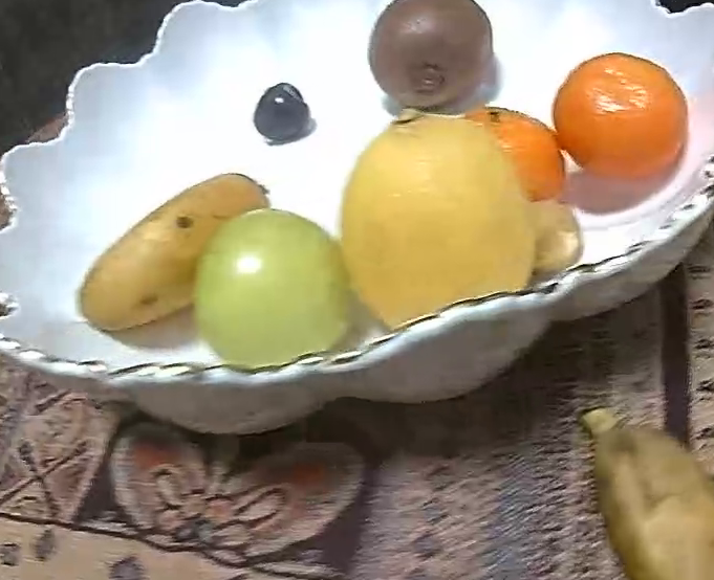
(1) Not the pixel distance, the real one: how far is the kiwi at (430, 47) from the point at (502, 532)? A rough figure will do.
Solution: I get 200 mm.
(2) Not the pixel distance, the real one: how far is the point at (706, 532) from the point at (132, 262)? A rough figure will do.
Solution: I get 177 mm.
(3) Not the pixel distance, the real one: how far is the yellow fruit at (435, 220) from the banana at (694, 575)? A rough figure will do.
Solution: I get 102 mm.
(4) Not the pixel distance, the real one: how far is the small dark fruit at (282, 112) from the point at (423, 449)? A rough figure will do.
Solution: I get 180 mm.
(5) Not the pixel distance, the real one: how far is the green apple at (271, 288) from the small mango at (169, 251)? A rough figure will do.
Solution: I get 42 mm.
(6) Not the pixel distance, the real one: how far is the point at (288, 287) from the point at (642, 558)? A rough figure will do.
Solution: I get 114 mm.
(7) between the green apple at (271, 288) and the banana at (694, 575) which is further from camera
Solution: The green apple.
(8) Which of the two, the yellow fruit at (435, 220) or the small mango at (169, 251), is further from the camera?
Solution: the small mango
